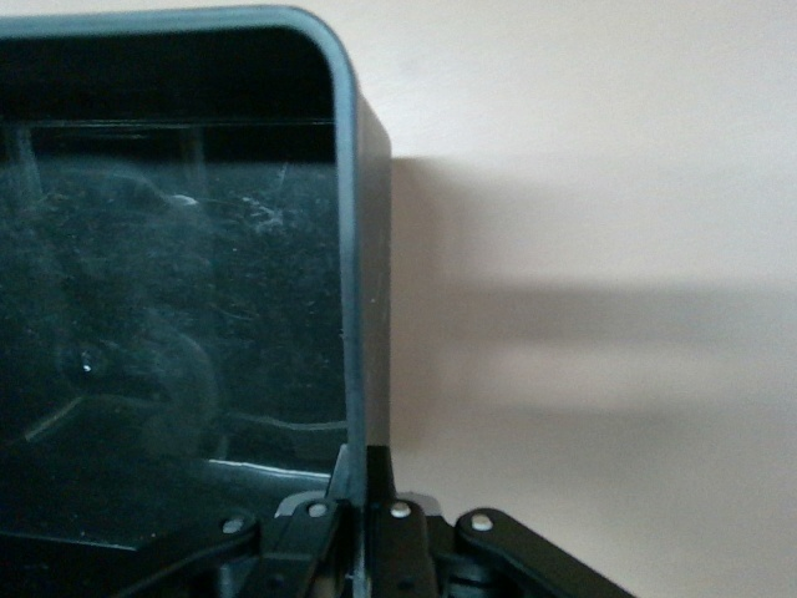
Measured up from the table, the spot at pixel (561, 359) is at 0 mm.
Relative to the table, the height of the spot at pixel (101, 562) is 69 mm.
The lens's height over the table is 254 mm.
